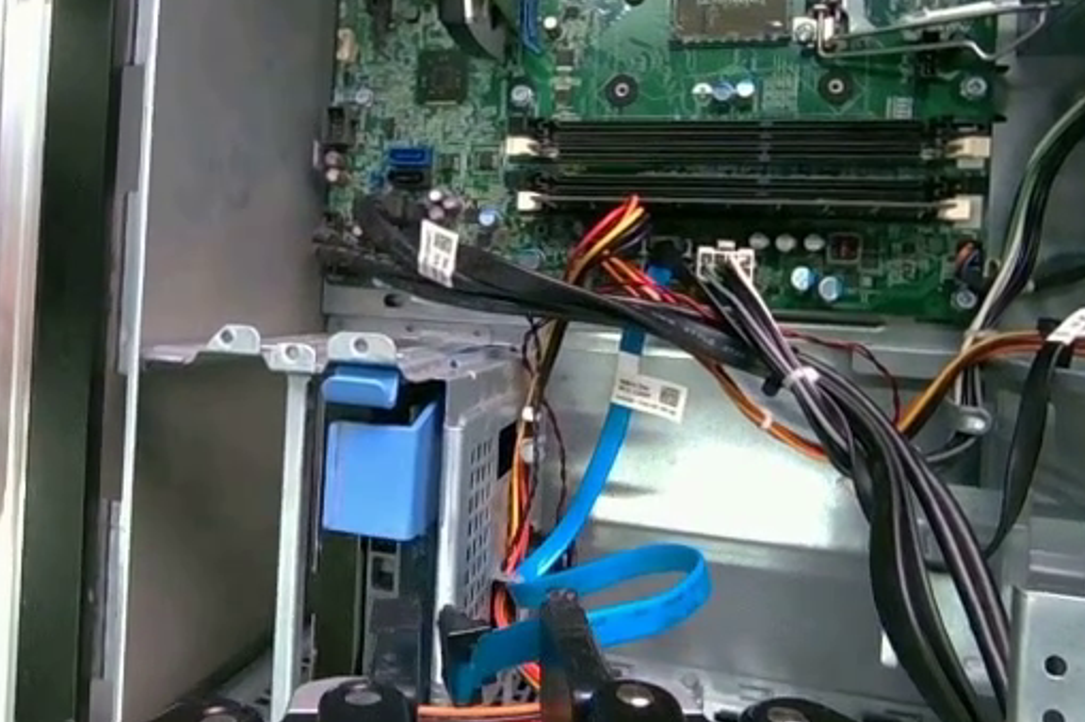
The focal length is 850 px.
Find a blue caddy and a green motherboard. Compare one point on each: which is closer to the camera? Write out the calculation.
Blue caddy: at (382, 463), depth ≈ 19.8 cm
Green motherboard: at (689, 22), depth ≈ 31.2 cm
Comparison: 19.8 < 31.2
Closer to the camera: blue caddy
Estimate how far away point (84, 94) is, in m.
0.206
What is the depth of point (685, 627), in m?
0.326
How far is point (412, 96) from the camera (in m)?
0.346
